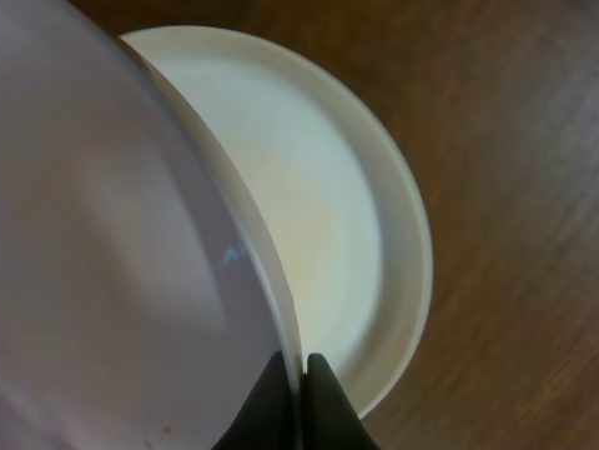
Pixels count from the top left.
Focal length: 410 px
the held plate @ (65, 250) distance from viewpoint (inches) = 4.6
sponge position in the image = not in this picture
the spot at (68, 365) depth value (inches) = 5.2
